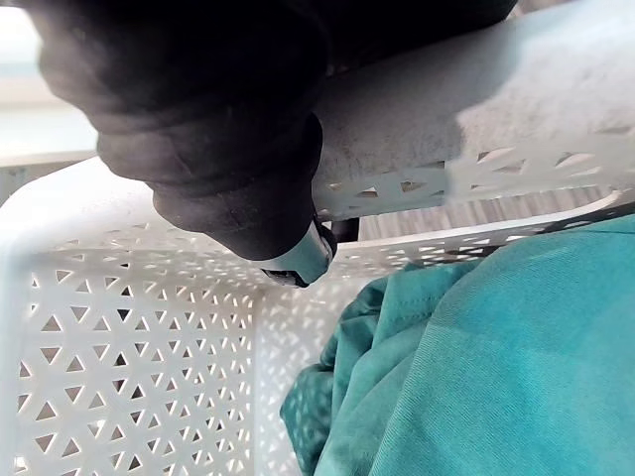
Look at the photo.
the surface at (176, 321) or the surface at (117, 342) in front	The surface at (117, 342).
Distance (the surface at (484, 395), the surface at (209, 435))	8.1 in.
depth to the surface at (263, 175)	2.4 in.
